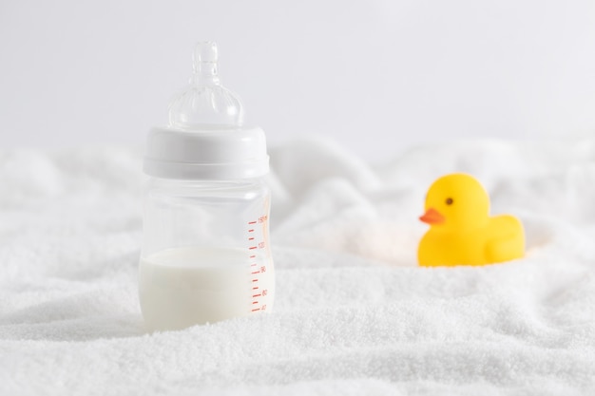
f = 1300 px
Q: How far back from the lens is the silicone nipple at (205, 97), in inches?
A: Close to 26.4 in.
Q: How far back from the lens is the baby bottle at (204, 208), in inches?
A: Close to 26.6 in.
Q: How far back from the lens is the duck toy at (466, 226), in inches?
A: Close to 31.9 in.
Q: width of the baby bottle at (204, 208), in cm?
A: Somewhere near 6.2 cm.
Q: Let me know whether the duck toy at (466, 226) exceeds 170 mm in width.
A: No.
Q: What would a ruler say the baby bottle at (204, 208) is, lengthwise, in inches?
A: About 5.5 in.
